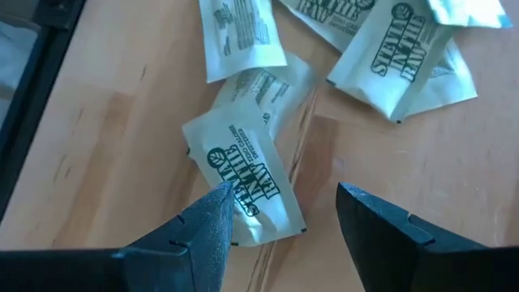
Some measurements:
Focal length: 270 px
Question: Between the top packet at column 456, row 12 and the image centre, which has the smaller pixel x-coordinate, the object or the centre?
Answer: the centre

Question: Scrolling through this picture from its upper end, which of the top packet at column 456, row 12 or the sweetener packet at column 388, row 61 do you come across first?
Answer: the top packet

